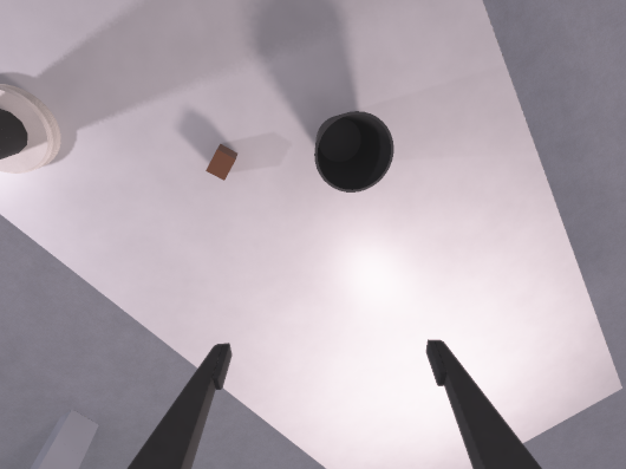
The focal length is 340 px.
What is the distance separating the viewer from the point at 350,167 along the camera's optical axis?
1.364ft

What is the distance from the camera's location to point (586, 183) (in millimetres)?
1458

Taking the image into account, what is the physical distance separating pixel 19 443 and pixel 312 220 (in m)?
2.062

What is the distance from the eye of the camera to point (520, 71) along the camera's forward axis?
3.986ft

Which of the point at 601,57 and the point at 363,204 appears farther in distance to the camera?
the point at 601,57

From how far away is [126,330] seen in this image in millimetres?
1466

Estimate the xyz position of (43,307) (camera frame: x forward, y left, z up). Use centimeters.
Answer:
(137.1, 105.3, -28.5)

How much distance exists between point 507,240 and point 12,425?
215.3 centimetres

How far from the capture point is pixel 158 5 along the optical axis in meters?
0.342

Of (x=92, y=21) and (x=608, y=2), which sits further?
(x=608, y=2)

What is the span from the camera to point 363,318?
1.810 feet

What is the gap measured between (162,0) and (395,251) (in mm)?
410

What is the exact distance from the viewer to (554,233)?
53.0 centimetres

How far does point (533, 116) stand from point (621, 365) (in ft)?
5.762

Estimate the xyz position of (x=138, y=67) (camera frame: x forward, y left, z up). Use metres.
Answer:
(0.363, 0.185, 0.177)

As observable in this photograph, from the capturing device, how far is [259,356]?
21.89 inches

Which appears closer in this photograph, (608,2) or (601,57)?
(608,2)

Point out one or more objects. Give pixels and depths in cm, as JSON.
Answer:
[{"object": "cup", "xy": [353, 151], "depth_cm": 42.8}, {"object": "block", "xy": [222, 162], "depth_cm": 38.5}]
